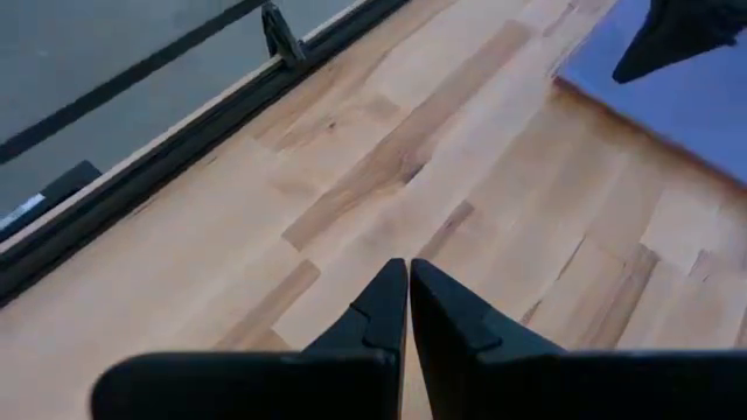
Question: Could you tell me how far to the left or right the paper at (689, 105) is from the fingers?
A. 12.3 in left B. 12.3 in right
Answer: B

Question: Looking down the gripper's axis, how far ahead of the tips is the paper at (689, 105)?
A. 12.0 in B. 7.1 in
Answer: A

Question: In the tool frame, what's the up-or-down component of the offset to the paper at (689, 105) from the tool axis?
A. 1.1 in down B. 1.1 in up
Answer: B

